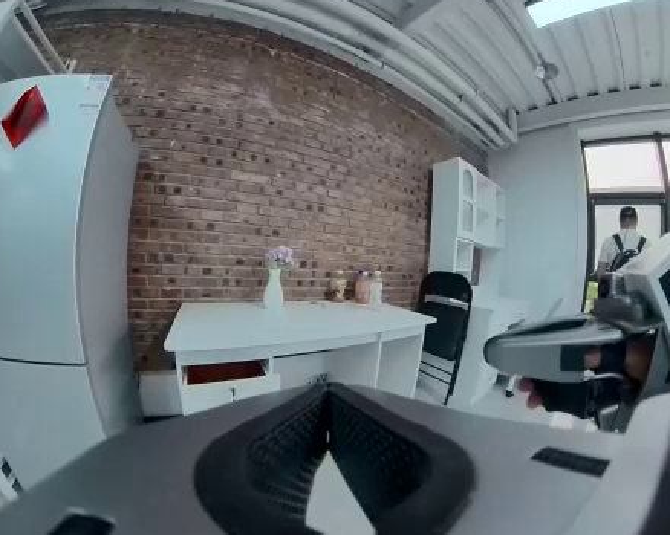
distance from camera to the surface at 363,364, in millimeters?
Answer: Somewhere near 1132mm.
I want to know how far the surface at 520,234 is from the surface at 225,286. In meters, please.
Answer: Somewhere around 2.935m.
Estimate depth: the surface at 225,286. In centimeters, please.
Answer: Maybe 119.0cm.
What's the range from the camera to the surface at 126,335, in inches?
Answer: That's 33.4in.
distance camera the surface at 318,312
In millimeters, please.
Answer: I'd estimate 1172mm.
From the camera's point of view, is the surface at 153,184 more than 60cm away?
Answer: yes
